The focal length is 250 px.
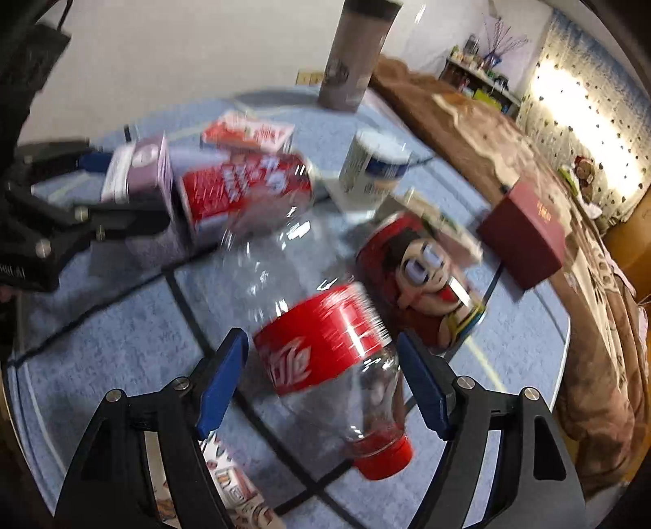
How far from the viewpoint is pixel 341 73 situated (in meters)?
0.27

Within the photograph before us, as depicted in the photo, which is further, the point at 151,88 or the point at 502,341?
the point at 151,88

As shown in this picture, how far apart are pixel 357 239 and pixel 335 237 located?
0.02 m

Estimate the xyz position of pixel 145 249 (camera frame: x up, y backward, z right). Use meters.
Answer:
(0.014, -0.132, -0.111)

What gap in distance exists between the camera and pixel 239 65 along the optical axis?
0.76 metres

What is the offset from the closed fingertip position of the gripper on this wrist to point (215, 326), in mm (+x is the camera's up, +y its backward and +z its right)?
(2, -15, -66)

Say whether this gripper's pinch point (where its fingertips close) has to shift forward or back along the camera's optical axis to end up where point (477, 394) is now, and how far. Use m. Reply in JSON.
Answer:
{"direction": "back", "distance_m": 0.066}

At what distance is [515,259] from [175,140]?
0.41 meters

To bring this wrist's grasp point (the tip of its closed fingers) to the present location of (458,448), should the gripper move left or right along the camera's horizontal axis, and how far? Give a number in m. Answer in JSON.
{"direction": "right", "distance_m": 0.034}

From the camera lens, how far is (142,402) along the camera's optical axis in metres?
0.06

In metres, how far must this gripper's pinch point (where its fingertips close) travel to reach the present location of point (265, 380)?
0.04

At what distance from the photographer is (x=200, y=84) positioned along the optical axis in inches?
28.87

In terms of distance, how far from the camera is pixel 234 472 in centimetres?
9.9

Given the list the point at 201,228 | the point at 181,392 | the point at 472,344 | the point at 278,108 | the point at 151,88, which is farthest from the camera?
the point at 151,88

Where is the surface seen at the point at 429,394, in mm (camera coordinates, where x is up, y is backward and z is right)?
(-43, -73, 38)

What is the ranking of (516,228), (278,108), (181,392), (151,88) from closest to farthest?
(181,392)
(516,228)
(278,108)
(151,88)

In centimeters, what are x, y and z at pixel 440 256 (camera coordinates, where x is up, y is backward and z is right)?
(0.9, -15.0, 7.8)

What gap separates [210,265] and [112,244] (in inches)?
3.64

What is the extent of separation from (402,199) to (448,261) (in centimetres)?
6.7

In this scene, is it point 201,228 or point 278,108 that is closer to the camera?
point 201,228

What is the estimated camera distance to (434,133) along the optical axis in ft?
1.46

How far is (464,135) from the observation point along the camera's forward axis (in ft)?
1.77

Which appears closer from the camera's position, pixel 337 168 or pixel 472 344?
pixel 472 344

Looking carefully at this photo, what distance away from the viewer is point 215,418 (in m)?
0.07

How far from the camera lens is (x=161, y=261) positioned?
5.89 inches

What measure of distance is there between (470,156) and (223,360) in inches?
25.22

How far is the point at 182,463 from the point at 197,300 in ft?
0.40
